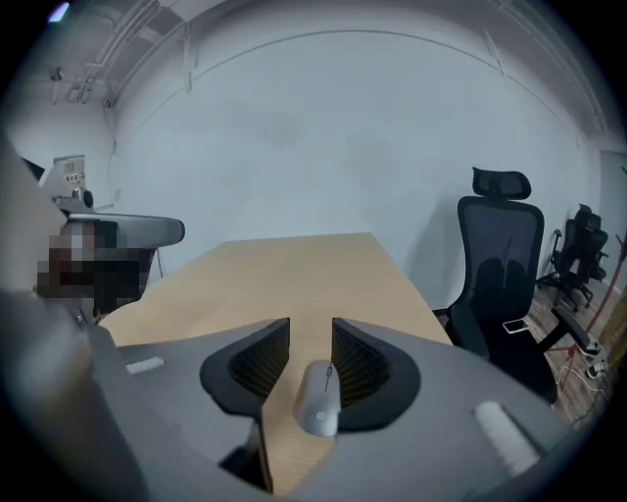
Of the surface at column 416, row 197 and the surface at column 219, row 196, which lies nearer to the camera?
surface at column 416, row 197
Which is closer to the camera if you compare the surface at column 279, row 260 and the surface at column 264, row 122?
surface at column 279, row 260
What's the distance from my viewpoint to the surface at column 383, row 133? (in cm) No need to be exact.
61
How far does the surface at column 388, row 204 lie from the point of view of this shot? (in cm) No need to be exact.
73
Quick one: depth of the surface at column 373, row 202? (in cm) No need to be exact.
74
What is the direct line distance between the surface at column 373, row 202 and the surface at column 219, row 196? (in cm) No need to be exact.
95
